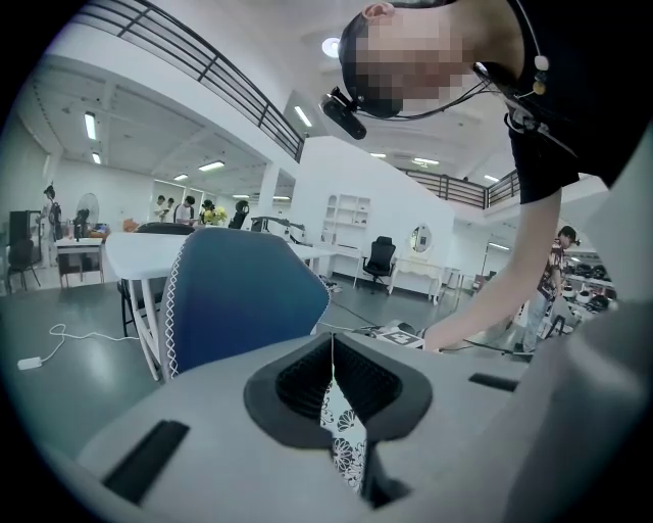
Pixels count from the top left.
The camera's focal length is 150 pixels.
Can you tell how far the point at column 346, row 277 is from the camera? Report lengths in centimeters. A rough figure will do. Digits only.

348

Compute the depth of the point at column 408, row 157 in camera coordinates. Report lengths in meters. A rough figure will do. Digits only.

6.32

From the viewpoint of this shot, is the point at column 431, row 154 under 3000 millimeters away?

No.

